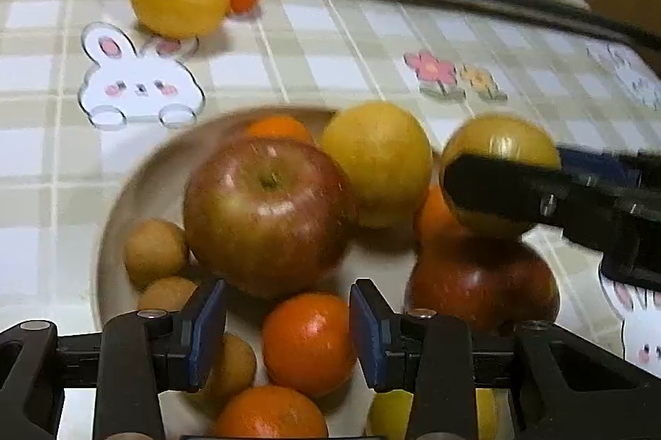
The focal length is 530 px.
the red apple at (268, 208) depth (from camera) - 18.0 centimeters
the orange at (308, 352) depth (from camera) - 16.5 centimeters
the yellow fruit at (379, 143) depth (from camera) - 22.3 centimeters
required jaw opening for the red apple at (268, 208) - 6.1 centimeters
